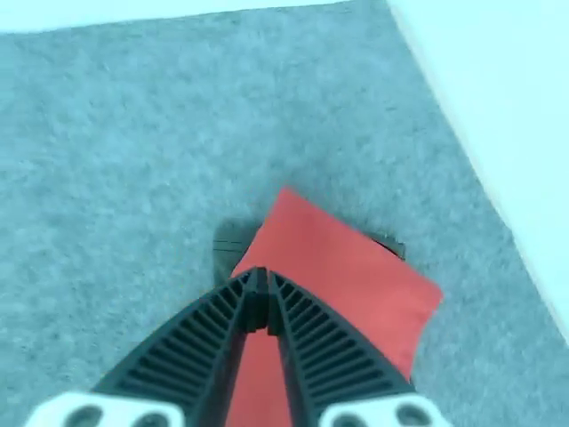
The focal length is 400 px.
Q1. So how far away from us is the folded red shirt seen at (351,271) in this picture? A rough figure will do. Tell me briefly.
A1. The camera is separated from the folded red shirt seen at (351,271) by 0.29 m.

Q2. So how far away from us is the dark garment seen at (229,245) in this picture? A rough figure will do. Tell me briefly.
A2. The camera is separated from the dark garment seen at (229,245) by 0.32 m.

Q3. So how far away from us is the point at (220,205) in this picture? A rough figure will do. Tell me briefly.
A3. The camera is separated from the point at (220,205) by 0.33 m.

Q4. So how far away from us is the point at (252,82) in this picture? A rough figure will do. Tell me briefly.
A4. The camera is separated from the point at (252,82) by 0.38 m.

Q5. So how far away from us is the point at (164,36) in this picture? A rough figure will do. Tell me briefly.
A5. The camera is separated from the point at (164,36) by 0.37 m.

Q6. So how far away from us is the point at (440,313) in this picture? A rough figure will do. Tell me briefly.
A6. The camera is separated from the point at (440,313) by 0.35 m.

